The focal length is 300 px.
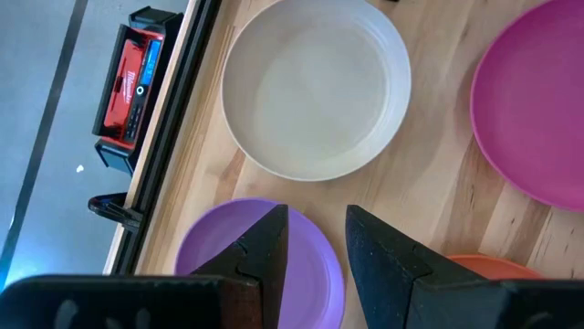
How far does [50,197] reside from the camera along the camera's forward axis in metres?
1.506

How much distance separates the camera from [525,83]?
285 mm

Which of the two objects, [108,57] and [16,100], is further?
[16,100]

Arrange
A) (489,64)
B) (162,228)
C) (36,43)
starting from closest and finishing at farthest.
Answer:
(489,64), (162,228), (36,43)

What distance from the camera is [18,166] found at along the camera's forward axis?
5.109 feet

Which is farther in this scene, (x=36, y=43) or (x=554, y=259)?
(x=36, y=43)

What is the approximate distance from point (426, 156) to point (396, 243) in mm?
261

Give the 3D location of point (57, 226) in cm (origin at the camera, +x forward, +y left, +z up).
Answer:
(149.5, 120.8, -30.2)

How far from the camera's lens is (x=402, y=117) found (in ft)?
0.930

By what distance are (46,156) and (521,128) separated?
1940 millimetres

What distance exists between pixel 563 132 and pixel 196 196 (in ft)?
1.291

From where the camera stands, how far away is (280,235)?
0.079 meters

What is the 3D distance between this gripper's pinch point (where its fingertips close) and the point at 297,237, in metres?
0.229

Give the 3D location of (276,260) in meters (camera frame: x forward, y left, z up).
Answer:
(0.069, 0.004, -0.022)

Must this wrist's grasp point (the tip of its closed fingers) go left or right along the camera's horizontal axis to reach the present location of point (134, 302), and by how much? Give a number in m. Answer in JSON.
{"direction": "left", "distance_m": 0.029}

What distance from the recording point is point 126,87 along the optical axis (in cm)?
92.1

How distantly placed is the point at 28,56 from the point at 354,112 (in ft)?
6.528

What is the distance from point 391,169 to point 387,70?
0.103 metres

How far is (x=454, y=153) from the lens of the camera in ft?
0.988

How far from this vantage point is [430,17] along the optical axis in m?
0.308

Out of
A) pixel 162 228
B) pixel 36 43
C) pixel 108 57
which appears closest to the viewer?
pixel 162 228

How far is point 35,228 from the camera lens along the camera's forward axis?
5.012 feet

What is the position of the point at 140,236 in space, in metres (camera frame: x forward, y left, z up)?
(0.374, 0.195, -0.088)

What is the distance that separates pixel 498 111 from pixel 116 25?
1.677 m

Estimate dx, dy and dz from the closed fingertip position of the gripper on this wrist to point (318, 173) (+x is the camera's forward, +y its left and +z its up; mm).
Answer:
(200, -16, 13)

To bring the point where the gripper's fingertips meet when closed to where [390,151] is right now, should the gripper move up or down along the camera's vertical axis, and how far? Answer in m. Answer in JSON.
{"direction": "up", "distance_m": 0.036}

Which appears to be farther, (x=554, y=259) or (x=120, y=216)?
(x=120, y=216)
